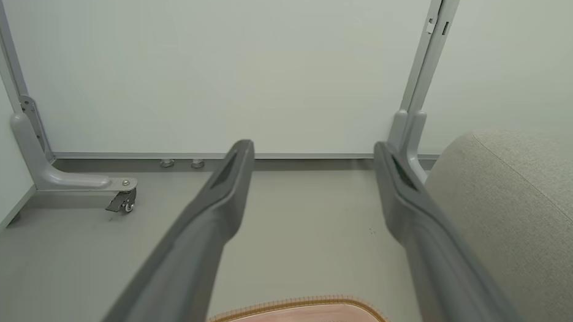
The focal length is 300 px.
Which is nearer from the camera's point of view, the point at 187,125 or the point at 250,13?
the point at 250,13

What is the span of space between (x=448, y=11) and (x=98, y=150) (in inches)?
38.82

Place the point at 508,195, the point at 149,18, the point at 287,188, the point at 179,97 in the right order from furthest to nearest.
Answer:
1. the point at 287,188
2. the point at 179,97
3. the point at 149,18
4. the point at 508,195

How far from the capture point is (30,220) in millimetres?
724

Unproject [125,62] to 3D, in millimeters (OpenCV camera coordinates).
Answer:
(-369, -228, 694)

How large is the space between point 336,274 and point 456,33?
0.69 m

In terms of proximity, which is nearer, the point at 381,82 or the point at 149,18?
the point at 149,18

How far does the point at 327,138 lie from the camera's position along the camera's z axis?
889 millimetres

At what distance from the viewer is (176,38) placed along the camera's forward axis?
0.68 m

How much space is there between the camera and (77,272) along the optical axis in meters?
0.64

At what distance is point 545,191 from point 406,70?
1.558 ft

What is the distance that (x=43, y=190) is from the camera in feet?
2.31

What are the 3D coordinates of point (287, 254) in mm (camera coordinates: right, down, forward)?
(7, 214, 710)

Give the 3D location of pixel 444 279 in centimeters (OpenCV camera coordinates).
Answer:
(3.3, 2.5, 6.2)

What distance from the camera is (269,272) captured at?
0.67m

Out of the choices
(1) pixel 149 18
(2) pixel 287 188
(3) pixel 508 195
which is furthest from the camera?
(2) pixel 287 188

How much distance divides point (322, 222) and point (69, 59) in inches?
27.95

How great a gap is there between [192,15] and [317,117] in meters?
0.41

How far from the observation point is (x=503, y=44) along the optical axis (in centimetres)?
77.6

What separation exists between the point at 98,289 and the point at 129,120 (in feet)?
1.28

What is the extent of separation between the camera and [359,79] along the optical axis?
2.594 feet

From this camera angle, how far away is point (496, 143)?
0.53 m

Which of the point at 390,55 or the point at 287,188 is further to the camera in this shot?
the point at 287,188
